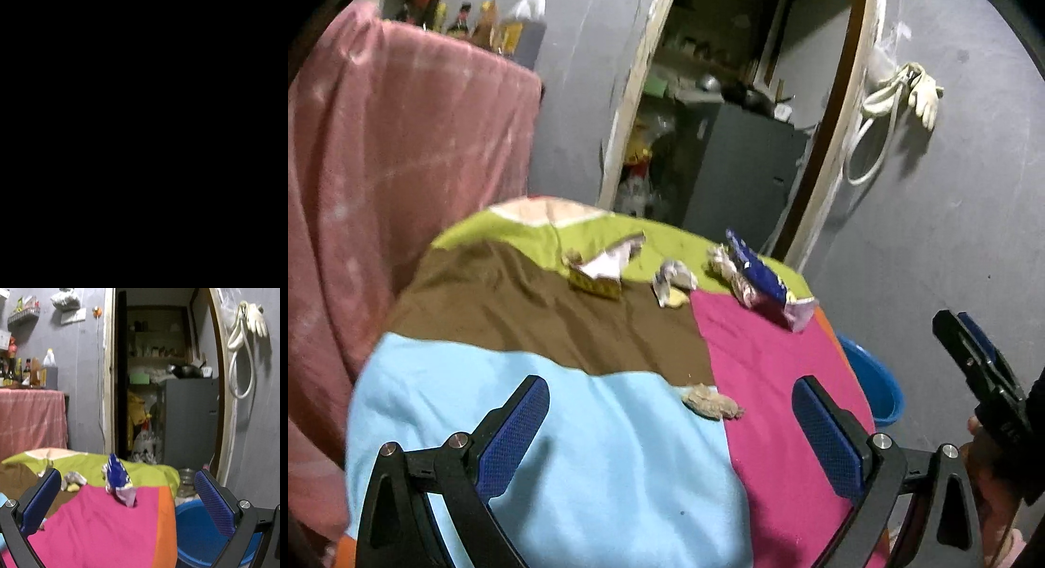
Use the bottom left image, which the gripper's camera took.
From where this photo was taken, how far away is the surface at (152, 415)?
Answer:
About 1.86 m
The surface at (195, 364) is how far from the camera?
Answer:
About 1.78 m
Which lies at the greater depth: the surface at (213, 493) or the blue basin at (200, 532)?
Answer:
The blue basin at (200, 532)
